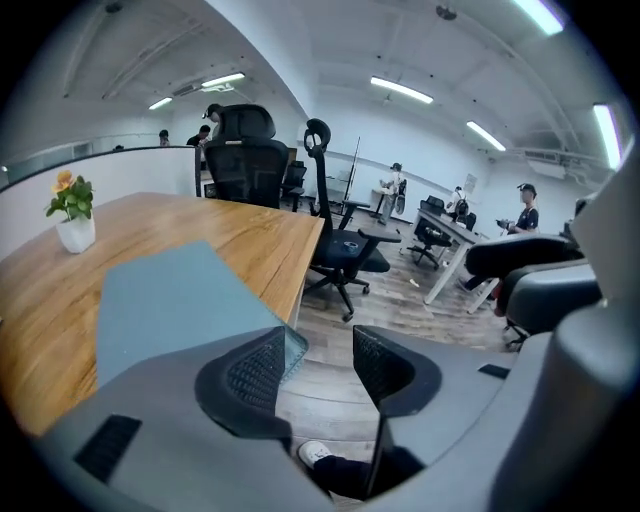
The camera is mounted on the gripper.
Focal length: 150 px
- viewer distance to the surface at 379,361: 65 mm
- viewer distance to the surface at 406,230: 3688 mm
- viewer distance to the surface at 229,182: 753 mm
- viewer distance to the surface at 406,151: 3314 mm
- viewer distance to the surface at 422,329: 1091 mm
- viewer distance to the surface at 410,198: 3894 mm
